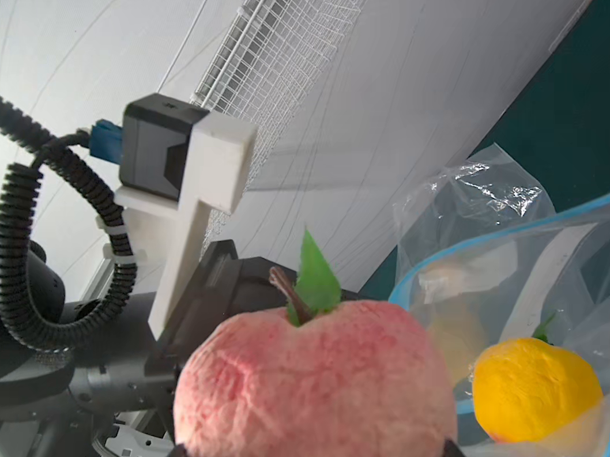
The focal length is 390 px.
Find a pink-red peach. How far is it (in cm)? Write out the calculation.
Position in the image: (312, 381)
Endpoints: (185, 449), (443, 449)
Span in the image = 443 - 185 = 258 px
Real span ~ 5.6 cm
Distance = focal length * real span / span in the image = 390 * 5.6 / 258 = 8.5 cm
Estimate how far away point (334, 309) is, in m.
0.098
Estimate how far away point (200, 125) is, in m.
0.151
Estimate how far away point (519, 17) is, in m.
0.567
